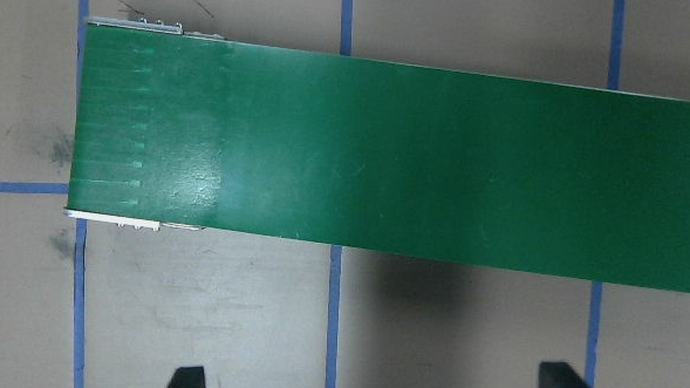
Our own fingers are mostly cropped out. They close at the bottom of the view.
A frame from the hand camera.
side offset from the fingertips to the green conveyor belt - right by 0.046 m
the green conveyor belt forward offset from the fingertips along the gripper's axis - 0.274 m
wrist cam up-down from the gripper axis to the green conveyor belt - up by 0.047 m
